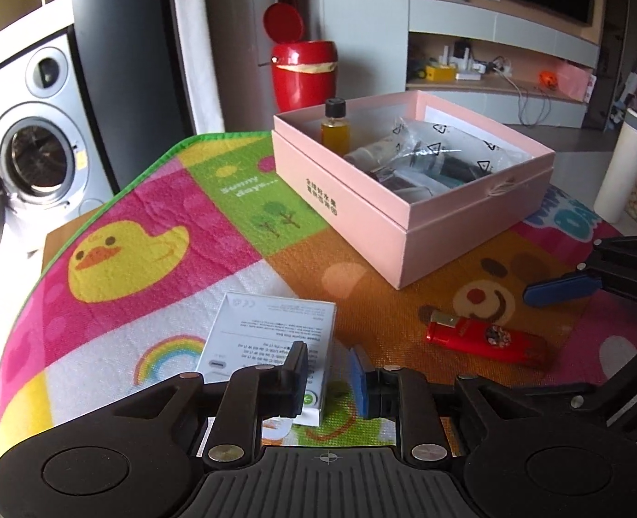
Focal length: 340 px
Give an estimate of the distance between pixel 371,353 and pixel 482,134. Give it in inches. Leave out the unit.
10.6
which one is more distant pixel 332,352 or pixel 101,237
pixel 101,237
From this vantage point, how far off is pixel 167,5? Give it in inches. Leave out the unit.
31.2
